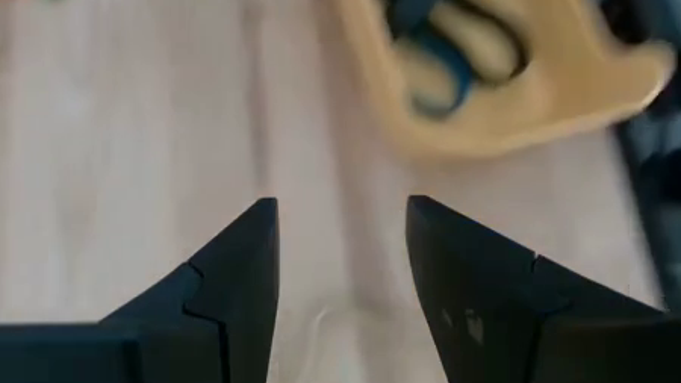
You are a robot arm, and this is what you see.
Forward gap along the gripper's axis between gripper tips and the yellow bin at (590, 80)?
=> ~177 mm
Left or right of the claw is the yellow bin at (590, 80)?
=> right
